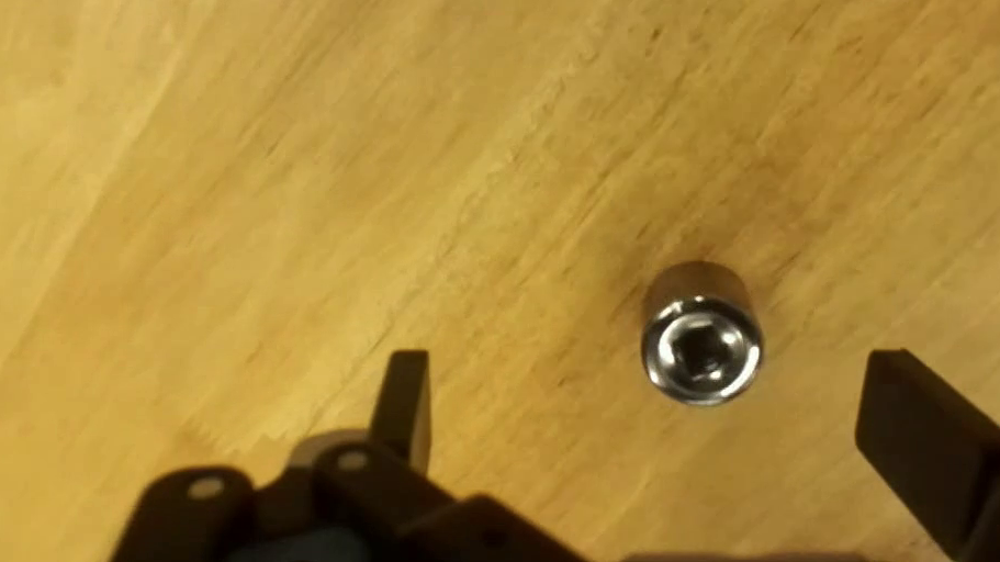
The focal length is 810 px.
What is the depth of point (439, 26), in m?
0.203
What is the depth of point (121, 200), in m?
0.234
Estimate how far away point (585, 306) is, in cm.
21.9
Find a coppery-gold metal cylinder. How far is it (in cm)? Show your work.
Pixel: (703, 343)
Edge pixels: (701, 261), (701, 405)
Size in the image = 405 - 261 = 144 px
Real size ≈ 3.6 cm
Depth = focal length · real size / size in the image = 810 · 3.6 / 144 = 20.2 cm
